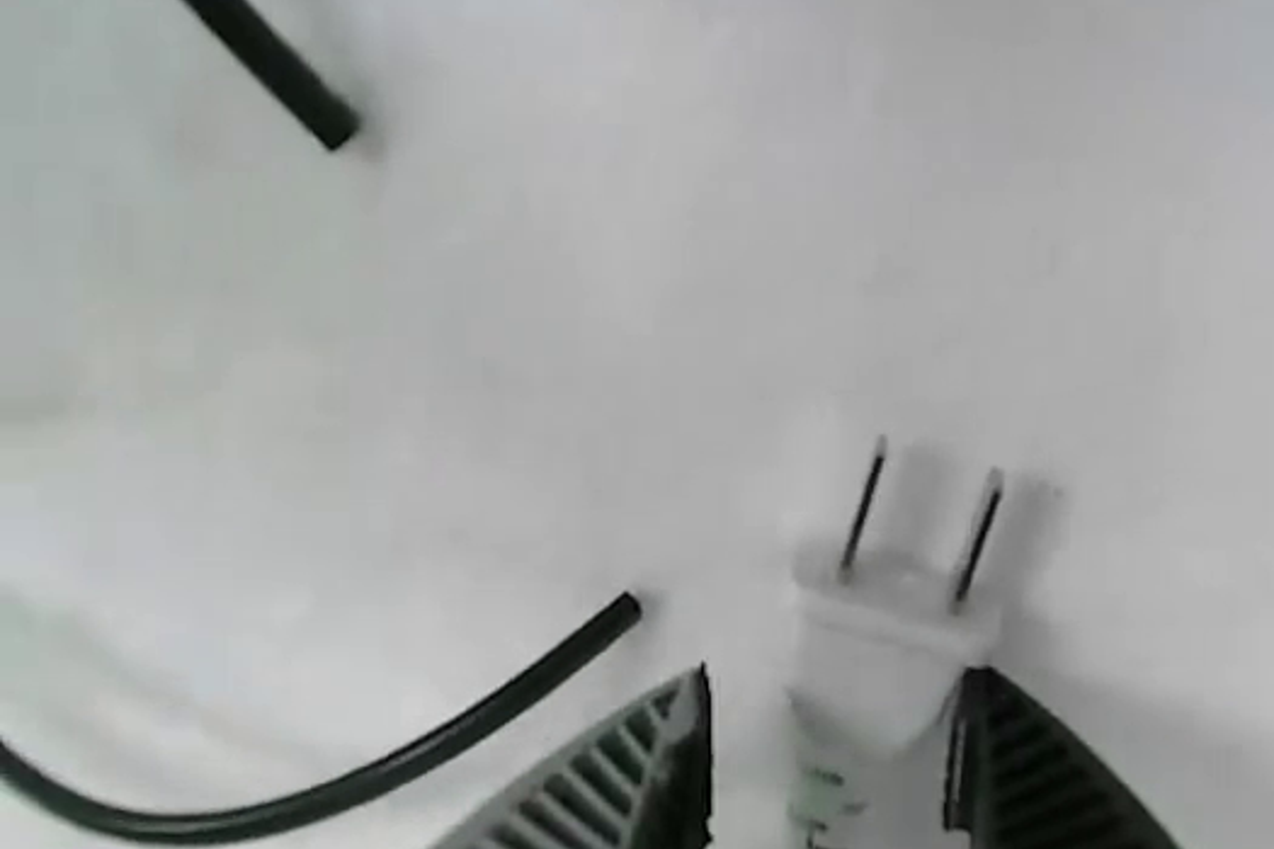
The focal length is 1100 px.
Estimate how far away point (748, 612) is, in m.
0.134
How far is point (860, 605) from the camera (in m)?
0.128
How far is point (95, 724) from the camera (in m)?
0.155
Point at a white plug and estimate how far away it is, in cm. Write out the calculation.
Pixel: (891, 627)
Edge pixels: (796, 651), (987, 659)
Size in pixels = √((987 - 796)² + (659 - 651)²) = 191 px
Real size ≈ 2.3 cm
Distance = focal length · real size / size in pixels = 1100 · 2.3 / 191 = 13.2 cm
